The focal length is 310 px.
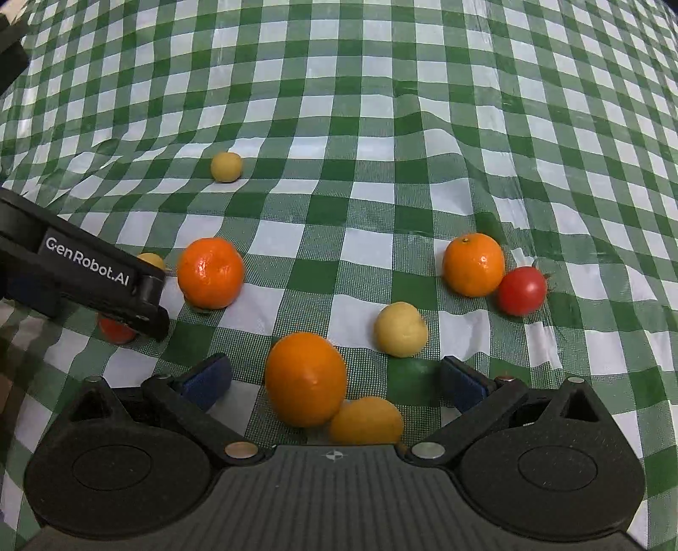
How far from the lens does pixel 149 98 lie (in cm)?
30.8

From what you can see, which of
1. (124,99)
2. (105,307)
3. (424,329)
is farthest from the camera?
(124,99)

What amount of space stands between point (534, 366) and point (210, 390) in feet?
0.520

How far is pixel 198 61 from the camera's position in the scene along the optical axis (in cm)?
29.3

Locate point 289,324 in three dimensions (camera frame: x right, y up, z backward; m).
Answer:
(-0.024, -0.022, -0.166)

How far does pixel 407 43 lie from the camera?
27.4 cm

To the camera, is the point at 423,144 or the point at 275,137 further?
the point at 275,137

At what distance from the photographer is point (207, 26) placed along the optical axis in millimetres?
275

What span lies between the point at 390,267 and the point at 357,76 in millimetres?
230

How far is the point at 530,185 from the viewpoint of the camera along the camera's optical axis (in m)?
0.228

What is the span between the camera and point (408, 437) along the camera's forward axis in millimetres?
126

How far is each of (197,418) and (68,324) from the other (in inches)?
6.98

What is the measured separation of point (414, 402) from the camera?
0.453ft

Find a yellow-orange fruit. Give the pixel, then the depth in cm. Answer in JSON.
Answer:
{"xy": [367, 421], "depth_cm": 11.4}

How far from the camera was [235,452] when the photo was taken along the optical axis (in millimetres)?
56

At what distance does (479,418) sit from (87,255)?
142 mm

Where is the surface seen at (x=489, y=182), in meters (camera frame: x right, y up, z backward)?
(0.127, 0.082, -0.229)

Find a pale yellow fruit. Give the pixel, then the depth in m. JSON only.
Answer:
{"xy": [401, 329], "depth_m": 0.146}

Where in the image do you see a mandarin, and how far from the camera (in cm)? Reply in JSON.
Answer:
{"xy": [306, 378], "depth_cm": 11.7}

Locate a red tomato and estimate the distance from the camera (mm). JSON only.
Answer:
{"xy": [521, 291], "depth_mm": 156}

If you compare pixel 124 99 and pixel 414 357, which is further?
pixel 124 99
